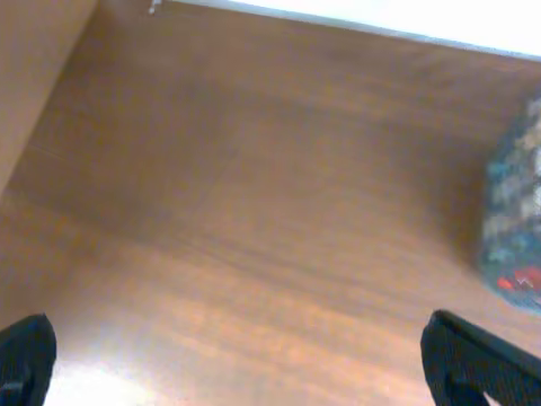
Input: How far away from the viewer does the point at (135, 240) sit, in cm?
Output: Approximately 51.4 cm
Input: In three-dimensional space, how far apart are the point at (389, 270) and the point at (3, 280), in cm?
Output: Approximately 54.7 cm
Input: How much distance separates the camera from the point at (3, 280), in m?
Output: Approximately 0.511 m
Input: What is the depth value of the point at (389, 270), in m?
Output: Approximately 0.480 m
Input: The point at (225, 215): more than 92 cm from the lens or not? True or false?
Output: False
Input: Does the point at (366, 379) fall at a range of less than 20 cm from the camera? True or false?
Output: False
